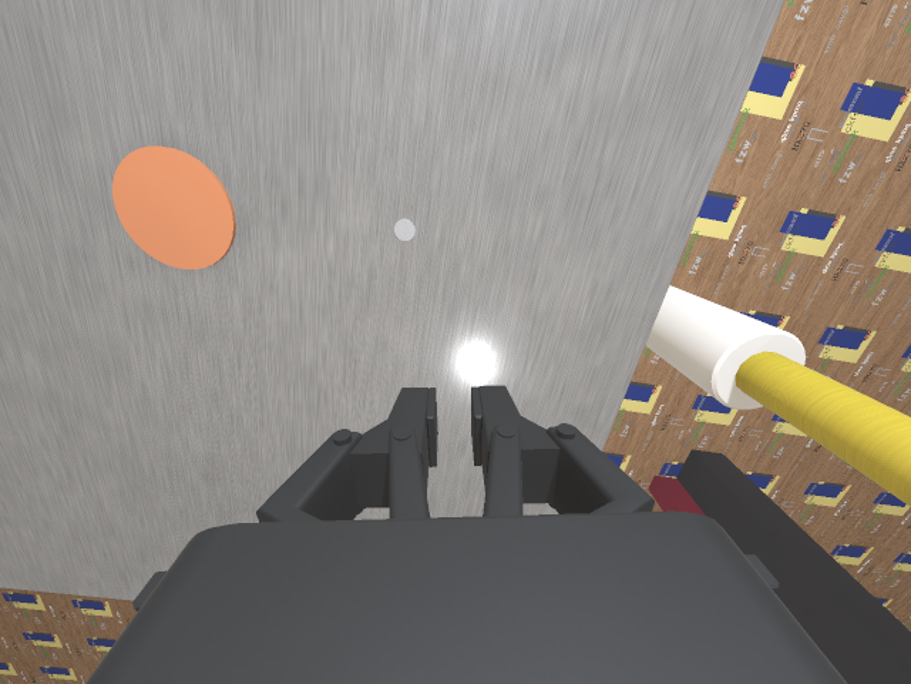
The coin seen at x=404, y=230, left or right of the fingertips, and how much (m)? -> Something like 0.041 meters left.
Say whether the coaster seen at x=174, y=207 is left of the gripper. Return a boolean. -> true
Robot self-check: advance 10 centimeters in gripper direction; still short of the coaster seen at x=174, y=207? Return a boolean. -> true
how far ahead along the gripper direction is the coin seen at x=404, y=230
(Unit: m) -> Close to 0.228 meters.
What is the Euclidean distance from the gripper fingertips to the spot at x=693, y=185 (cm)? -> Close to 31.7 centimeters.
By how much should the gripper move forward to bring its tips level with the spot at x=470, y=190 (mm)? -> Around 230 millimeters forward.
